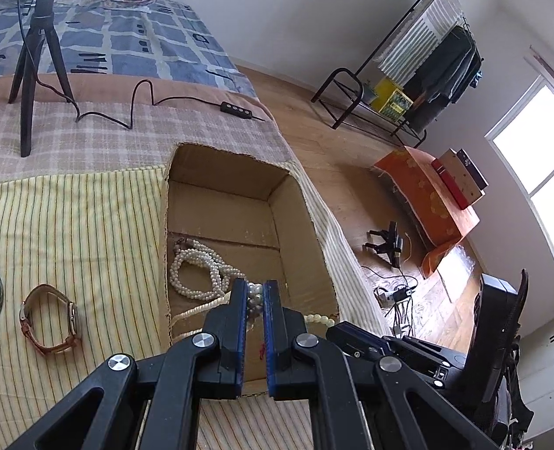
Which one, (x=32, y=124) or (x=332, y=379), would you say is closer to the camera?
(x=332, y=379)

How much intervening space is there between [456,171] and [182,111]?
1768 millimetres

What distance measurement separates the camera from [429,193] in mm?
1384

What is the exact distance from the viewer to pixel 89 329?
18.0cm

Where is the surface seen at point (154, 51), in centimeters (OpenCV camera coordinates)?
(-30.8, -45.1, 54.1)

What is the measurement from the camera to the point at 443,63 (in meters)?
1.521

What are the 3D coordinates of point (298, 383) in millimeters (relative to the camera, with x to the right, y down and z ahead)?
(7, 43, 64)

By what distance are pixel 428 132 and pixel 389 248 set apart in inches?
88.97

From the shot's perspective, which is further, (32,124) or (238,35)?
(238,35)

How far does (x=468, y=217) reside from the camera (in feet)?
4.963

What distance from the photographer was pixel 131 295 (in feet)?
0.719

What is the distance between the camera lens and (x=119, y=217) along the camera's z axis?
25.4 cm

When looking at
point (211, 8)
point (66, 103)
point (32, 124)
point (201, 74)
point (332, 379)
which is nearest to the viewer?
point (332, 379)

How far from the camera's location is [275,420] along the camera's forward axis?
224 mm

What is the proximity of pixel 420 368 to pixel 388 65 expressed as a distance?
6.417 feet

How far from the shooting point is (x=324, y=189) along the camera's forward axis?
119.4 cm

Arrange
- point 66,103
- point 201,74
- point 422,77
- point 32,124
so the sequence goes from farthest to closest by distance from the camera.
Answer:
point 422,77 > point 201,74 > point 66,103 > point 32,124

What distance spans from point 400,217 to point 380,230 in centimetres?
36.6

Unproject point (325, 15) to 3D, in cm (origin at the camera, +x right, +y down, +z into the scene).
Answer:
(37.2, -142.1, 142.0)

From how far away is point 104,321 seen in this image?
7.53 inches

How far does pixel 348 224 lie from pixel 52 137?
1083mm

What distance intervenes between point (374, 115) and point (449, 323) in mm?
1961

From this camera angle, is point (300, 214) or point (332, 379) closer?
point (332, 379)
